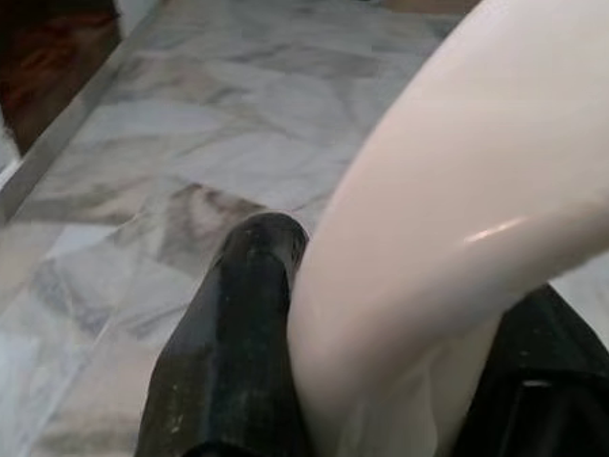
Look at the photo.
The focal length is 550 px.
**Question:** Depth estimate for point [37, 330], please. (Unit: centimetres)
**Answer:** Maybe 105 centimetres.

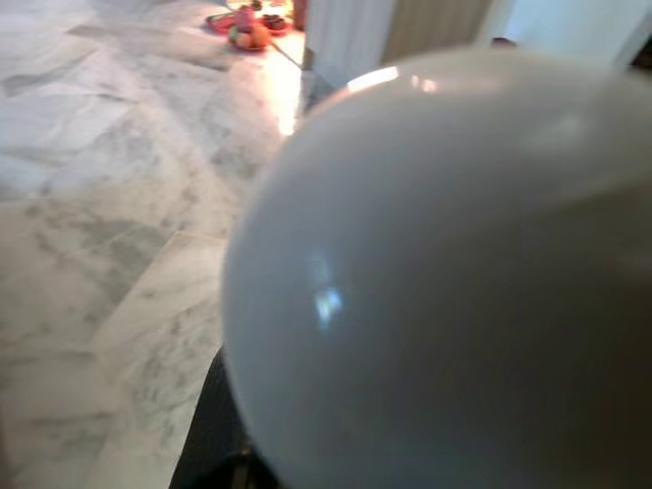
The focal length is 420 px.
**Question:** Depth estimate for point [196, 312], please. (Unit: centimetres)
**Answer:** Maybe 87 centimetres.

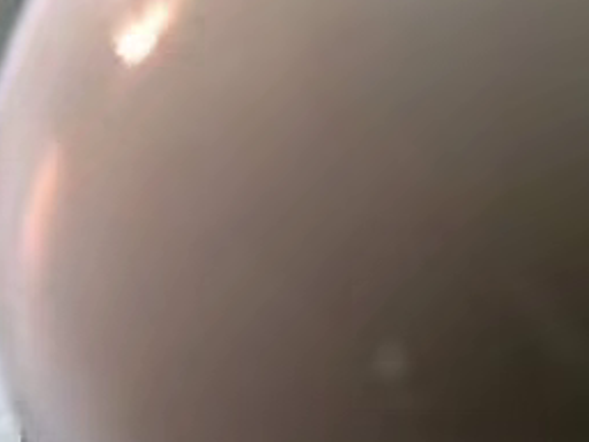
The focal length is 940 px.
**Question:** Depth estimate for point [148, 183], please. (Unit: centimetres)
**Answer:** Maybe 6 centimetres.

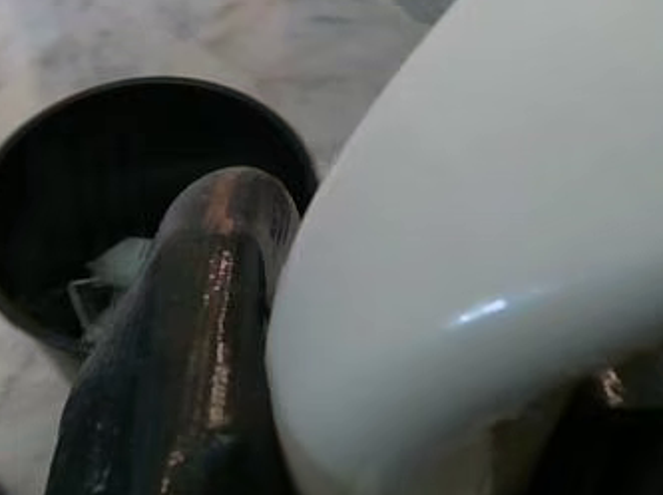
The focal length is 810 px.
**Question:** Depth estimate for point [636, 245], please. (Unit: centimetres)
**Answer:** Maybe 6 centimetres.

